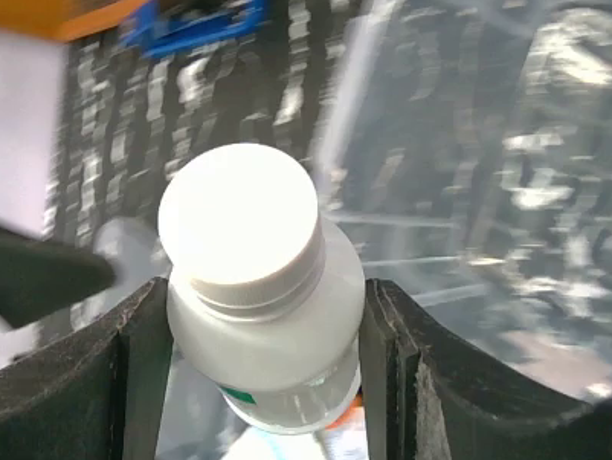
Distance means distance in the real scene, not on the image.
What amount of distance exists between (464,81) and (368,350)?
21.4cm

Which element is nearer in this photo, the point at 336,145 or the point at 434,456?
the point at 434,456

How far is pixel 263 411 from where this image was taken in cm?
15.0

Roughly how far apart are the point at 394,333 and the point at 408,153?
0.647 ft

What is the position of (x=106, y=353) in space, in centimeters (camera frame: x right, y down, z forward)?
(-3.1, 1.9, 9.3)

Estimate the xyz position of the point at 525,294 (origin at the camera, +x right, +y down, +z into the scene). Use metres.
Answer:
(0.113, 0.033, 0.310)

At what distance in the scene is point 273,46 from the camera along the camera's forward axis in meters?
0.440

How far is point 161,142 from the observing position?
1.779 feet

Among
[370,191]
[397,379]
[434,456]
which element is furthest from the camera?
[370,191]

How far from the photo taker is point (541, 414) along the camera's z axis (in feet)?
0.213

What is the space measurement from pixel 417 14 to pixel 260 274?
0.172 m

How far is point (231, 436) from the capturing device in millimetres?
468

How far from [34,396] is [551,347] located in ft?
0.909

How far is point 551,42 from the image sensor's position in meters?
0.300

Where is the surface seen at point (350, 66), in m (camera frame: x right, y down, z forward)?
(0.018, -0.065, 0.239)

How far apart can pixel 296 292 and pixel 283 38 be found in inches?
13.98

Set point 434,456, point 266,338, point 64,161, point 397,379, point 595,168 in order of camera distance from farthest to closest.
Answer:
point 64,161 > point 595,168 > point 266,338 > point 397,379 > point 434,456

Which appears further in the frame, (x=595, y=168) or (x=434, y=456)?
(x=595, y=168)

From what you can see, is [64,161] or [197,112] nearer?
[197,112]

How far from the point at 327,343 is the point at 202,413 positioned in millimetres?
402

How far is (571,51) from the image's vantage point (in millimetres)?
294

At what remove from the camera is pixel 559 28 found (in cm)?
29.8

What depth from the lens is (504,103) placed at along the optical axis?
31.8cm
